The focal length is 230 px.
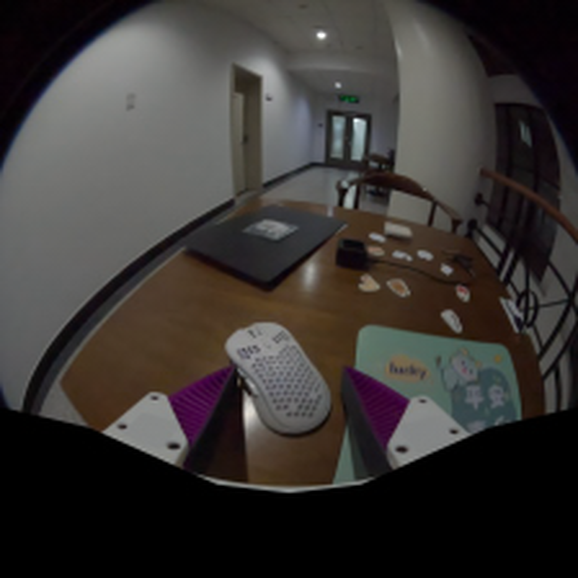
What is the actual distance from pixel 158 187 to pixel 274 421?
7.030ft

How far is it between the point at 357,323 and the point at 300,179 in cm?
502.3

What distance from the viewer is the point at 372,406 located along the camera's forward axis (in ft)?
0.329

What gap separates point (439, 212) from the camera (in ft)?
4.293

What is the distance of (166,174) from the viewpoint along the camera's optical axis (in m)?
1.663

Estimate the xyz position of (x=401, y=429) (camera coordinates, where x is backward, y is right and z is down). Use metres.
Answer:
(-0.075, 0.049, 0.062)

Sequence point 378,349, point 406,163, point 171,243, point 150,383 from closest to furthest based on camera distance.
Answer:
point 150,383 → point 378,349 → point 406,163 → point 171,243

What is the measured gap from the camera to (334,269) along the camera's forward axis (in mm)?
366

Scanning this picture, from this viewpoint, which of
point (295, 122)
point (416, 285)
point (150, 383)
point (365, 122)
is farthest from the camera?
point (365, 122)

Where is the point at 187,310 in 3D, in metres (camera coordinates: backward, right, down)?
(-0.281, -0.137, 0.030)

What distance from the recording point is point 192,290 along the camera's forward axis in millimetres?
315

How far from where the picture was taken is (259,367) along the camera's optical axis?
0.161 meters

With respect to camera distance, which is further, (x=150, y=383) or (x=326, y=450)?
(x=150, y=383)

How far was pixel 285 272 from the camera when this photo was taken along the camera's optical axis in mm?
356

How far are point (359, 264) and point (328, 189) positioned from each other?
404.9 cm

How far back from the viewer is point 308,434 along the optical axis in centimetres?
16.3

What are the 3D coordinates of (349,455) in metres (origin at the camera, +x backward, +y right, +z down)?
(-0.144, 0.050, 0.139)

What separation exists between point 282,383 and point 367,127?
7127 millimetres

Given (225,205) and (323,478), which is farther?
(225,205)

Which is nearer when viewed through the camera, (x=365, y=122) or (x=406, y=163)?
(x=406, y=163)

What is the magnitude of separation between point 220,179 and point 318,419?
2926mm

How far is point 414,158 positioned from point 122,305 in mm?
1789

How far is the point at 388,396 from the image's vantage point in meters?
0.107
